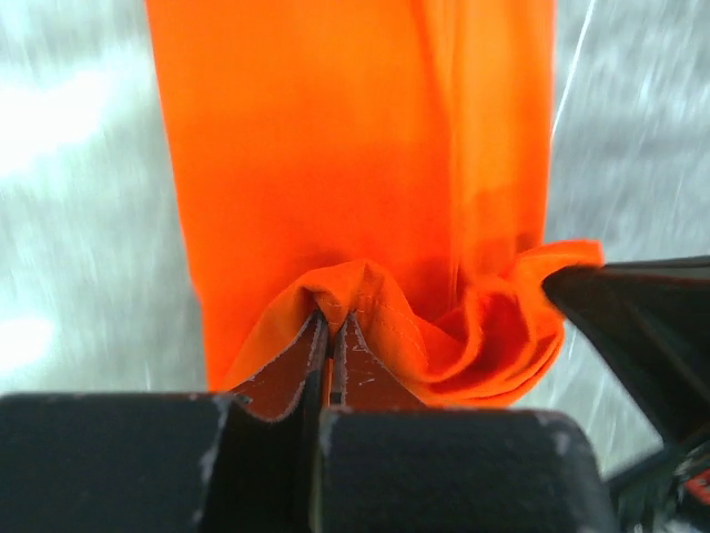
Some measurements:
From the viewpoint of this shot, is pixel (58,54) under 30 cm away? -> yep
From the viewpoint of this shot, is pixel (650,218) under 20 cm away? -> nope
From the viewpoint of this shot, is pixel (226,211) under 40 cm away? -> yep
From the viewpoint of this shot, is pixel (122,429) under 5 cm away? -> yep
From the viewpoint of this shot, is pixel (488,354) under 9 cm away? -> nope
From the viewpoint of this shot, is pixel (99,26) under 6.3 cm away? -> nope
